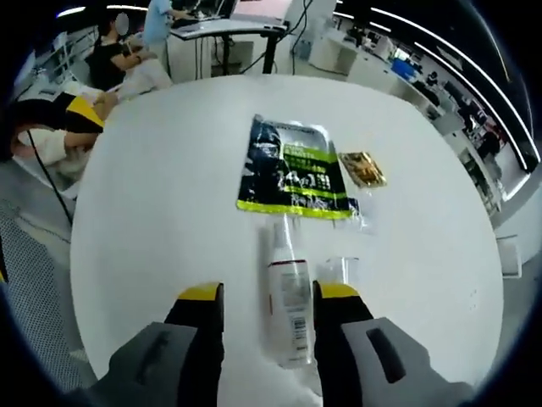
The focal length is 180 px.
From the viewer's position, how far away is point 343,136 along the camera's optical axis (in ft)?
0.865

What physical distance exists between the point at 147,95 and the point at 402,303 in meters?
0.568

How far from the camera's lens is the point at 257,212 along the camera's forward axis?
0.173 metres

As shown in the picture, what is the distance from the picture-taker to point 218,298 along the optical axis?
3.41 inches

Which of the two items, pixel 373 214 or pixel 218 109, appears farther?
pixel 218 109

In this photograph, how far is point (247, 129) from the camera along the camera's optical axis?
236mm

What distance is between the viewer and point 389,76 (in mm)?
1417

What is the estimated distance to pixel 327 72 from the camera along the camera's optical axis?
8.374 feet

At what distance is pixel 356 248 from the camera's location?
0.167 meters

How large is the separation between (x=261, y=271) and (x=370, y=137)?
30.4 centimetres

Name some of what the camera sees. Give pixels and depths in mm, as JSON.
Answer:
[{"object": "green-and-black sachet", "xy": [290, 165], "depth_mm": 204}, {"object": "white bottle", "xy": [289, 309], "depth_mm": 108}]

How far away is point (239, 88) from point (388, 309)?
1.403ft

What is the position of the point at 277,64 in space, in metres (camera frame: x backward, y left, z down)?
(-1.562, -0.104, -1.561)

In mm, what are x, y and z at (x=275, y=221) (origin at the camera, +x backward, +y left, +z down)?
(-171, -7, 17)

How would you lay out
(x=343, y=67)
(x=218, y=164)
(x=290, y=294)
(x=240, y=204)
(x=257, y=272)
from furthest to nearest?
(x=343, y=67), (x=218, y=164), (x=240, y=204), (x=257, y=272), (x=290, y=294)

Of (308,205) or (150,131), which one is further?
(150,131)

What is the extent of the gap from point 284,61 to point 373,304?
220.8cm

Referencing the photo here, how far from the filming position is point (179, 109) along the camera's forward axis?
0.249 m
